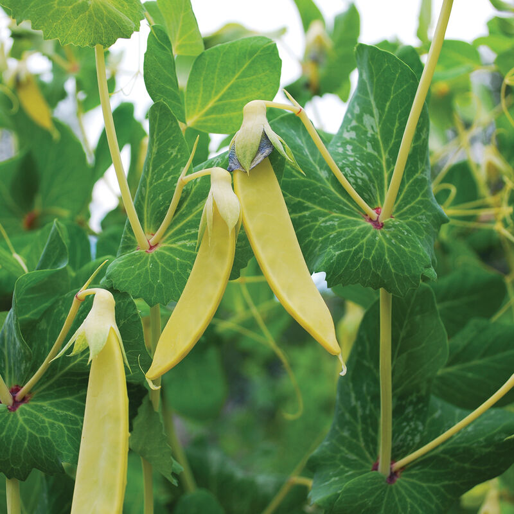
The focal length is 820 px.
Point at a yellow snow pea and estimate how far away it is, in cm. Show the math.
Position in the image: (202, 275)
Edges: (152, 380), (229, 173)
Apparent size = sqrt((229 - 152)**2 + (380 - 173)**2) = 221 px
Actual size ~ 6.3 cm
Distance from the camera = focal length * actual size / apparent size = 820 * 6.3 / 221 = 23.4 cm
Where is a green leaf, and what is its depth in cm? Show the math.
Position in the image: (369, 177)
Edges: (363, 285), (369, 46)
Apparent size = sqrt((369 - 363)**2 + (285 - 46)**2) = 239 px
Actual size ~ 8.4 cm
Distance from the camera = focal length * actual size / apparent size = 820 * 8.4 / 239 = 28.8 cm
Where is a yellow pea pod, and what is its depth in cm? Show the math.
Position in the image: (282, 252)
Edges: (241, 171), (332, 354)
Apparent size = sqrt((332 - 241)**2 + (354 - 171)**2) = 204 px
Actual size ~ 6.0 cm
Distance from the camera = focal length * actual size / apparent size = 820 * 6.0 / 204 = 24.1 cm
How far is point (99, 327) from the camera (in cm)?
22.8
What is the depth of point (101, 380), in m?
0.228
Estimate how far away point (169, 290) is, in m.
0.267
